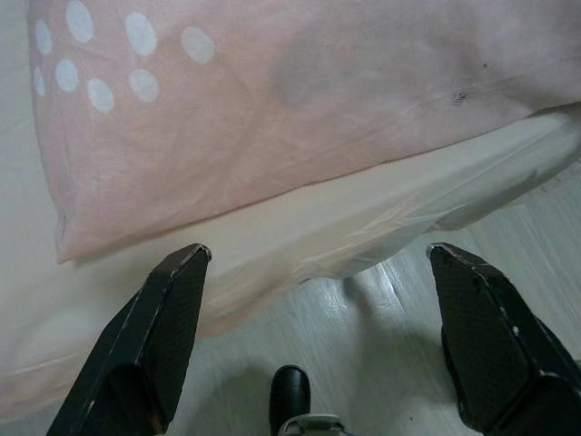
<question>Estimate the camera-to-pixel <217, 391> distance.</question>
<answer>26.3 in</answer>
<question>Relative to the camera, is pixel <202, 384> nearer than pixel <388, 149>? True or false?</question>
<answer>False</answer>
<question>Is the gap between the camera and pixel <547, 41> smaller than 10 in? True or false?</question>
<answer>True</answer>
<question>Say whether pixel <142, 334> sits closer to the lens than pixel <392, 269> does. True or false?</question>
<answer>True</answer>
